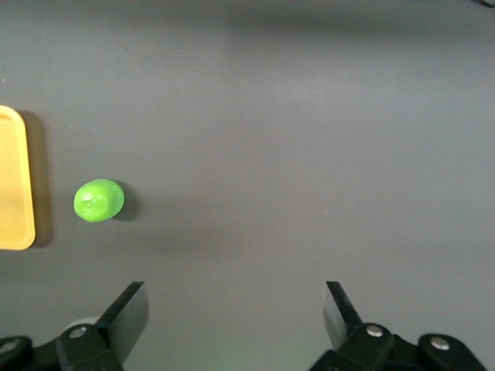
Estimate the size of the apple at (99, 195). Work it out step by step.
Actual size ≈ 7.9 cm
Opposite edges: (99, 178), (99, 221)
Size in the image = 221 − 178 = 43 px
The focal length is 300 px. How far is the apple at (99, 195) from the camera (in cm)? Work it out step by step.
Depth = focal length × actual size ÷ size in the image = 300 × 7.9 ÷ 43 = 55.1 cm
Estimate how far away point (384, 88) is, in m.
0.517
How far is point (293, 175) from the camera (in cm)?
55.3
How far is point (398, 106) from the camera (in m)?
0.523
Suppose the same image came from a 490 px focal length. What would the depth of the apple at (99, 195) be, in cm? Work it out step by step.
Depth = focal length × actual size ÷ size in the image = 490 × 7.9 ÷ 43 = 90.0 cm
